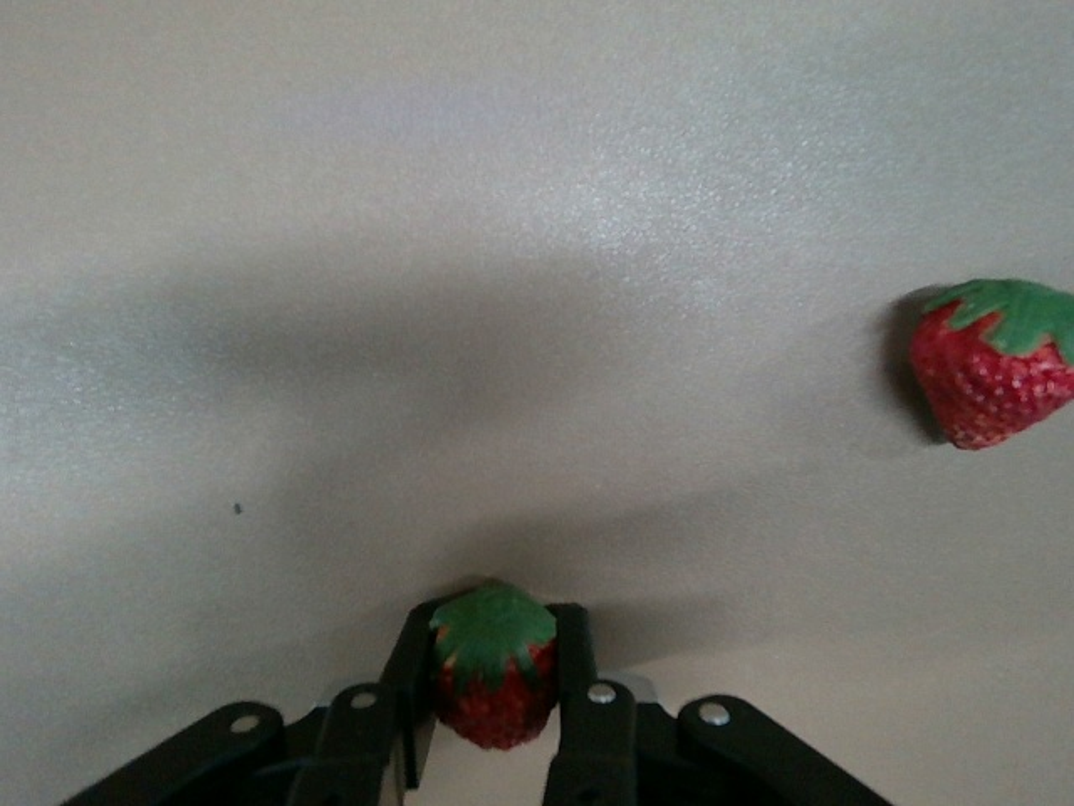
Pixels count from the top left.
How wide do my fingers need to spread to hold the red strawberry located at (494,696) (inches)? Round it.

1 inch

